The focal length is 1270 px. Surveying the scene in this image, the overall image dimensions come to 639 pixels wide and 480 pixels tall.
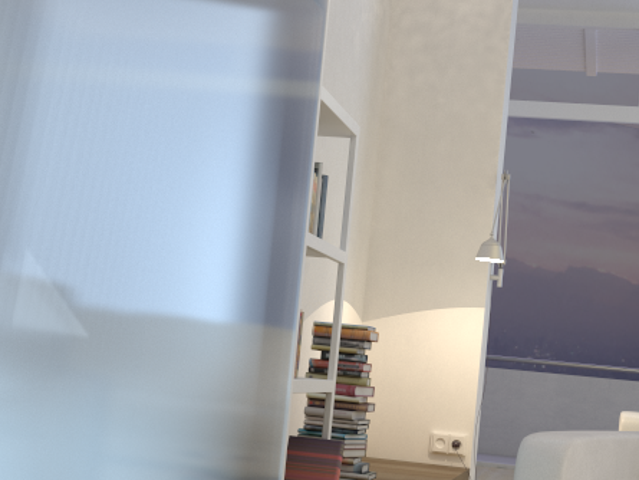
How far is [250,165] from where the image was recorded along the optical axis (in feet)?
8.33

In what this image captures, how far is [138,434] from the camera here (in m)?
2.02

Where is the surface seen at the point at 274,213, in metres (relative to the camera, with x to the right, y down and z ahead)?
(-0.09, -0.06, 2.74)

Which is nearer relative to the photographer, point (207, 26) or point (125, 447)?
point (125, 447)

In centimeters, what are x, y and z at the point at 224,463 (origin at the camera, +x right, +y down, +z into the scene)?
(-19, 44, 251)

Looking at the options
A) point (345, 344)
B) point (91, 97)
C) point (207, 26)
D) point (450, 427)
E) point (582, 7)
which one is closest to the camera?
point (91, 97)

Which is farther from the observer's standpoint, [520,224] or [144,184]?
[520,224]

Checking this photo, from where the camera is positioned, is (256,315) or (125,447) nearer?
(125,447)

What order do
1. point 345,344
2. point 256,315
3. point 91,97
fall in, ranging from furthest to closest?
point 345,344 > point 256,315 > point 91,97

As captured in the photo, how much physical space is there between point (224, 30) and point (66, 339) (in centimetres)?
80

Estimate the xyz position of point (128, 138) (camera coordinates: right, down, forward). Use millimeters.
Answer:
(-282, -148, 1905)

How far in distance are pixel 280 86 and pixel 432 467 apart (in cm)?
461

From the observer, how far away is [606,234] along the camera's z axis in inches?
625

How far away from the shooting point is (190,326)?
2.24 m

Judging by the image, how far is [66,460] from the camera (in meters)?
1.76

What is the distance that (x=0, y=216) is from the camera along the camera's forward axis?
1527mm

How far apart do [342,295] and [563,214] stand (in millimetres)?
11368

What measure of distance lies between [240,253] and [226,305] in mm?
124

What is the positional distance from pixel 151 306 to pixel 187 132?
311 millimetres

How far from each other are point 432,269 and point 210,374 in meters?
5.09

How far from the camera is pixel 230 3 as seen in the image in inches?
92.2

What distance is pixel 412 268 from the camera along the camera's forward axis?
24.4ft

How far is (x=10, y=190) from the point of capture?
155 cm
